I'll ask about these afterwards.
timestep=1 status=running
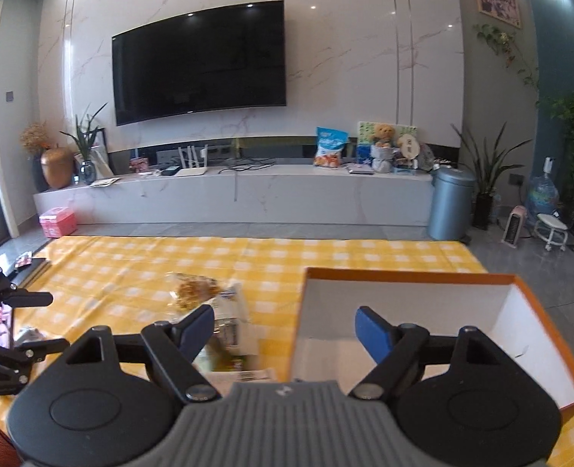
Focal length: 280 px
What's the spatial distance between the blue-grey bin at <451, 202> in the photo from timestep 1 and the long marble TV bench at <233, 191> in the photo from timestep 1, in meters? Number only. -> 1.22
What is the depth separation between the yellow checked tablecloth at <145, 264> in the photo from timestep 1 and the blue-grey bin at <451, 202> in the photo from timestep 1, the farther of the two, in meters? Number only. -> 0.79
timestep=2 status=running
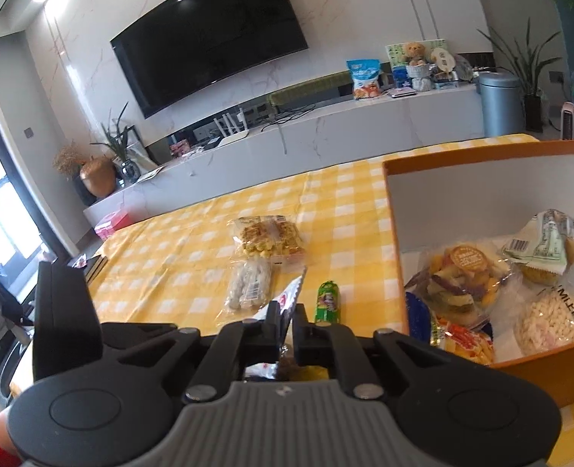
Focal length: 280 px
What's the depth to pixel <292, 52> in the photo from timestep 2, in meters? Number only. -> 1.35
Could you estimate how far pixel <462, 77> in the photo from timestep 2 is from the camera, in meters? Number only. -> 1.22
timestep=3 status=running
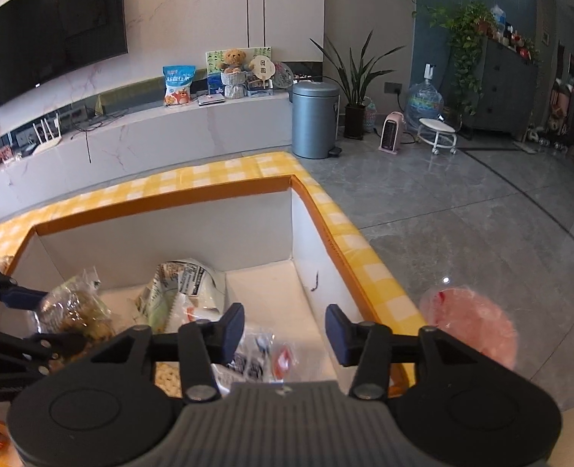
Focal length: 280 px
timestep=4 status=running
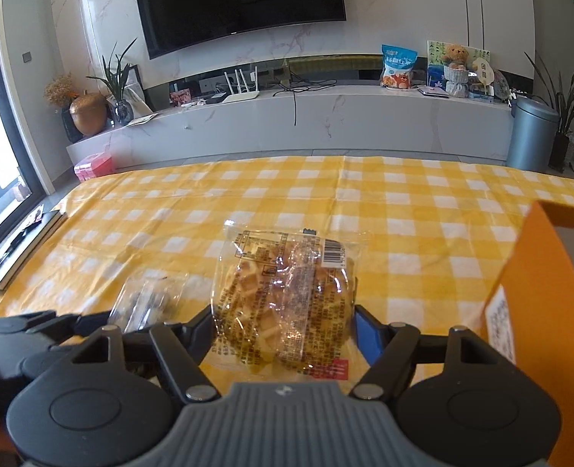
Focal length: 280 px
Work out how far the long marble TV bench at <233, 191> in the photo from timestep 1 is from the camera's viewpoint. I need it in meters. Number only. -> 1.61
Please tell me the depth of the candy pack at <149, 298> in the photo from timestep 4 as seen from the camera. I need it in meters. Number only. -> 0.22
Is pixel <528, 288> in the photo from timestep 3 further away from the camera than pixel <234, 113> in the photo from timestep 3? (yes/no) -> no
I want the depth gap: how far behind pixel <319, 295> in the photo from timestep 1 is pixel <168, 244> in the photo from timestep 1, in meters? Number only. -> 0.30
